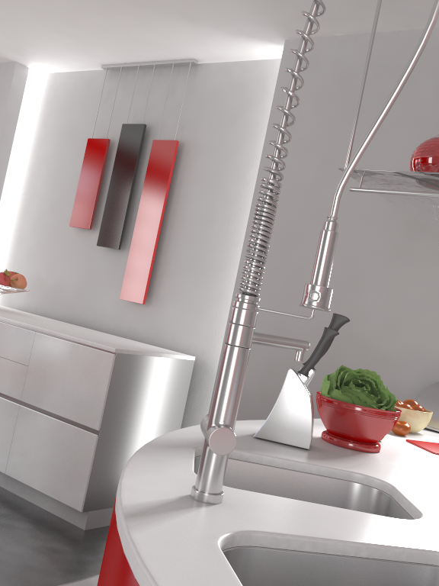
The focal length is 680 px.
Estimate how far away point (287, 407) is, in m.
1.591
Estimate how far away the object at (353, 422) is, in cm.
179.7
